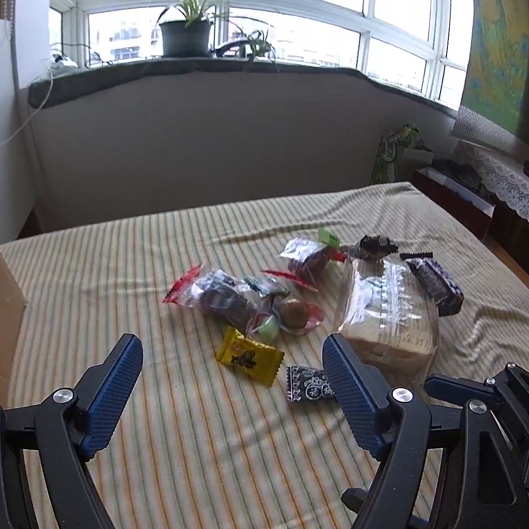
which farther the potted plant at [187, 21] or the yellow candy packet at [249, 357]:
potted plant
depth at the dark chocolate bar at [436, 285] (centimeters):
19.6
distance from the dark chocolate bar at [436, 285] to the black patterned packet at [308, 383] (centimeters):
13.6
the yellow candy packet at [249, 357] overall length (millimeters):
47
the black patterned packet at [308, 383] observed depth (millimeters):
181
